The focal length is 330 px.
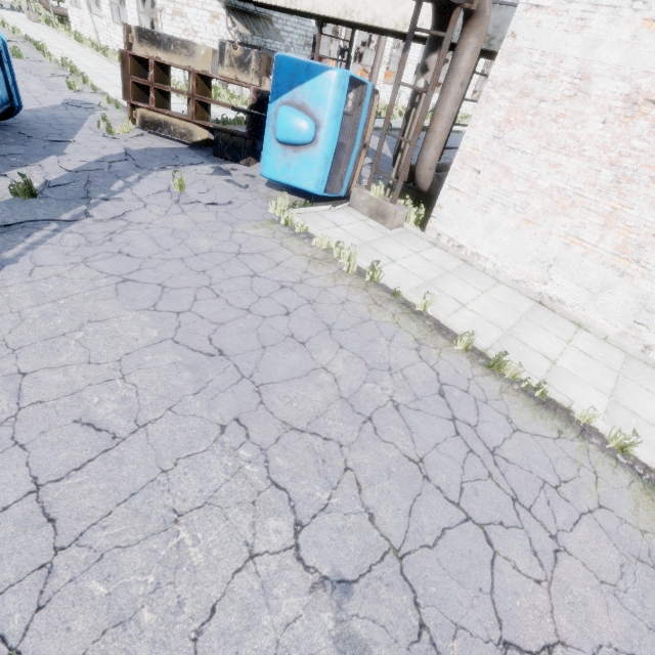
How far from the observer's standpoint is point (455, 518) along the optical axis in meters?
3.71

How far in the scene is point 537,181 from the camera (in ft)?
23.9

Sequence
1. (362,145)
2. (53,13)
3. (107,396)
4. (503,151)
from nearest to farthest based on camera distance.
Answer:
1. (107,396)
2. (503,151)
3. (362,145)
4. (53,13)

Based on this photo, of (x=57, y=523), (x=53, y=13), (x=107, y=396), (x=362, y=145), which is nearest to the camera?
(x=57, y=523)

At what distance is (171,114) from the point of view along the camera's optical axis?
10828 millimetres

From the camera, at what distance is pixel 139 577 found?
281 centimetres

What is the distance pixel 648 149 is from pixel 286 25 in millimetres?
24537

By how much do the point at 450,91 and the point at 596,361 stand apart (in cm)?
716

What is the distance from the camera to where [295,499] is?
11.6 feet

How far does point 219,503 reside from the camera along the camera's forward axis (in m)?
3.36

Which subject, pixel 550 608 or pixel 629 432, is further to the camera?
pixel 629 432

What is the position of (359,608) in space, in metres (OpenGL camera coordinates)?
(0.29, -2.53, -2.95)

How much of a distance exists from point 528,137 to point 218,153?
9276mm

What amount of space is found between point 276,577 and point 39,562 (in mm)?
2001

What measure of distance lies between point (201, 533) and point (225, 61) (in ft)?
40.2

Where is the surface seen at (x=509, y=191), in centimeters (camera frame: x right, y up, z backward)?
(430, 321, -776)

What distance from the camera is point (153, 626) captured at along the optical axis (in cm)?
261

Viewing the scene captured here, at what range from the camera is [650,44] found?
5.53 m

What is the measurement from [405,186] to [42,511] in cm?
1206

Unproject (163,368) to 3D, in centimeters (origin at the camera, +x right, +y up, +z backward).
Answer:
(-222, -56, -443)

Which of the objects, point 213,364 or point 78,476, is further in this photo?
point 213,364

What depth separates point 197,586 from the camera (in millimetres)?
2838

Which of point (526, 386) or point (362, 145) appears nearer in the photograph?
point (526, 386)
